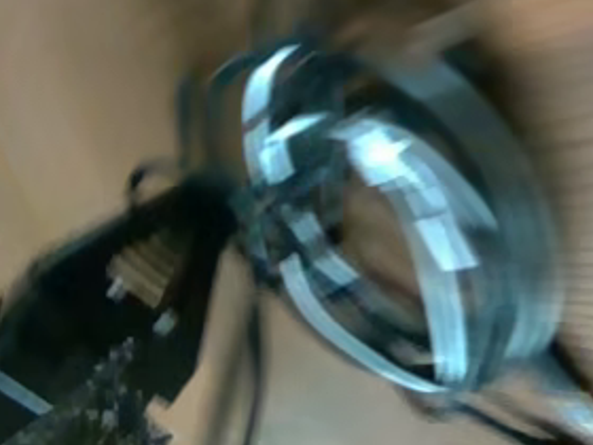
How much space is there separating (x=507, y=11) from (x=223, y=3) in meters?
0.12

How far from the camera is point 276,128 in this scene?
0.21 metres

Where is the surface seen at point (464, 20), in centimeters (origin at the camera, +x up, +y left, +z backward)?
(4.5, -3.7, -14.5)

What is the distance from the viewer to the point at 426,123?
16.8 centimetres

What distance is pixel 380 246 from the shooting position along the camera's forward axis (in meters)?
0.23

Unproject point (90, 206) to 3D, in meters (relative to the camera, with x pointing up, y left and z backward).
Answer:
(0.015, 0.173, -0.607)

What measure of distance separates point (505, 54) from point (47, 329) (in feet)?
0.56

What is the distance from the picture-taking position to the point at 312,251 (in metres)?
0.24

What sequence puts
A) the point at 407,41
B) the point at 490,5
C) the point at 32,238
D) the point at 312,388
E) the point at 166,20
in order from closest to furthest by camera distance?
the point at 490,5
the point at 407,41
the point at 166,20
the point at 312,388
the point at 32,238

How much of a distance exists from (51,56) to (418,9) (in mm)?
358

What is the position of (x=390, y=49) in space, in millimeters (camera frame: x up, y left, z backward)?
(44, -24, -171)

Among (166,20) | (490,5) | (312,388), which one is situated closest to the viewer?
(490,5)

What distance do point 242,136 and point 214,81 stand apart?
24mm

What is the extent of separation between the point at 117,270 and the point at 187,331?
3.5 centimetres

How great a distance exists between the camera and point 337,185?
8.89 inches

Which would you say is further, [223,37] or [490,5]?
[223,37]

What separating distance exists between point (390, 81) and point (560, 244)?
59 millimetres

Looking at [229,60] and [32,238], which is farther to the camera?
[32,238]

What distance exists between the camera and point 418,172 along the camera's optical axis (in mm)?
171

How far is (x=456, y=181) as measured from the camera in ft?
0.55

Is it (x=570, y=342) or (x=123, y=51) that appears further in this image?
(x=123, y=51)

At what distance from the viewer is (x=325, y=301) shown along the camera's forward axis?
240mm

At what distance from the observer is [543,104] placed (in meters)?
0.14
